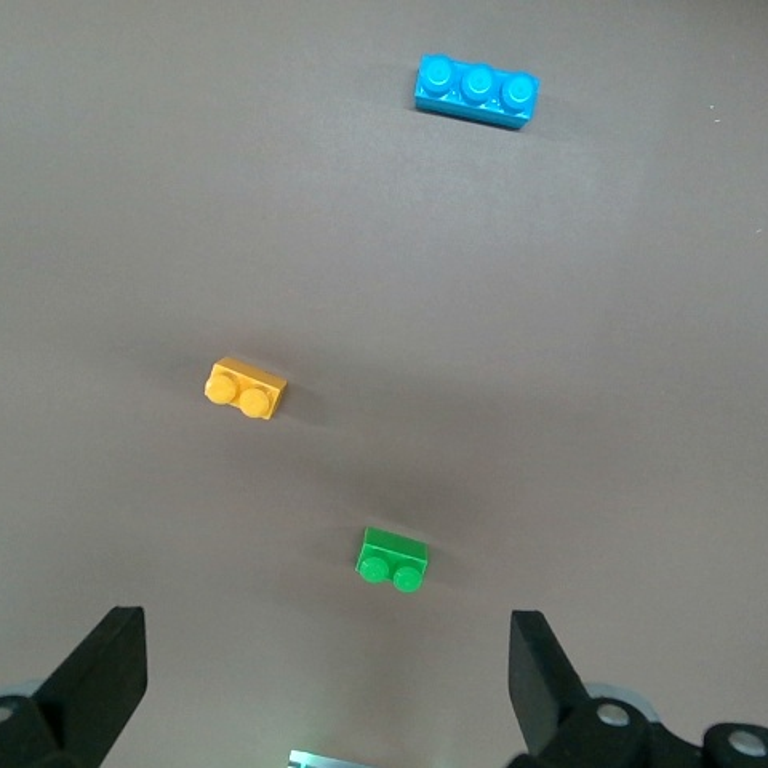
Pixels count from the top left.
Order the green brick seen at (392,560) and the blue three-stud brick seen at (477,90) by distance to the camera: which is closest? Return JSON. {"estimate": "blue three-stud brick"}
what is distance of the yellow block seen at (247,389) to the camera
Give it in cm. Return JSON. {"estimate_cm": 54.0}
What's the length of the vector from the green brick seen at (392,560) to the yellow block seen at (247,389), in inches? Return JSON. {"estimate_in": 8.2}
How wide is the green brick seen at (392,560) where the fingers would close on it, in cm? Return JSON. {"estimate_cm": 6.5}
